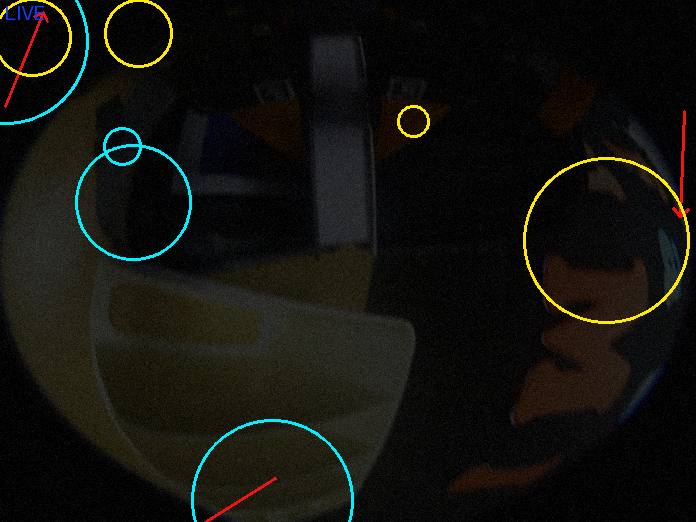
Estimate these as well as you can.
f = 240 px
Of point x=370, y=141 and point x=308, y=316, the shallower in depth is point x=370, y=141.
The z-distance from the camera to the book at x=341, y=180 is 11.7 centimetres.
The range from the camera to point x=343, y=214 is 12.7 centimetres.
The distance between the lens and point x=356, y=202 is 12.5 centimetres.
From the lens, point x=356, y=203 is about 12.5 centimetres away.
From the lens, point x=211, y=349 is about 20.5 centimetres away.
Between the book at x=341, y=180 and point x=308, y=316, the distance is 19.0 centimetres.
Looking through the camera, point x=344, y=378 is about 22.2 centimetres away.
